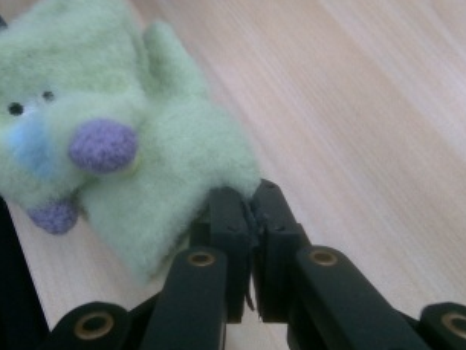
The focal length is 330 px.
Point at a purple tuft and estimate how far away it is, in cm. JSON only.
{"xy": [104, 141], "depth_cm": 9.2}
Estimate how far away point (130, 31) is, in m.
0.10
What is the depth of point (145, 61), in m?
0.11
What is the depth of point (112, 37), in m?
0.11
